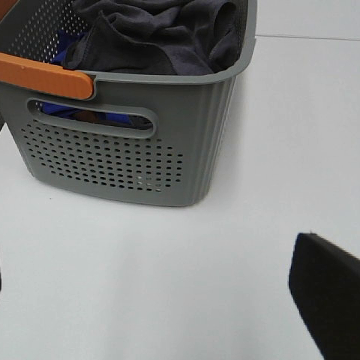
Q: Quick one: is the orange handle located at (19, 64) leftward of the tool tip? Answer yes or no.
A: Yes.
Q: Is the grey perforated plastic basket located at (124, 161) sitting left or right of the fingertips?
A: left
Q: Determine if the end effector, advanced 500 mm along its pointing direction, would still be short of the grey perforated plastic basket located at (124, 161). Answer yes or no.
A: No.
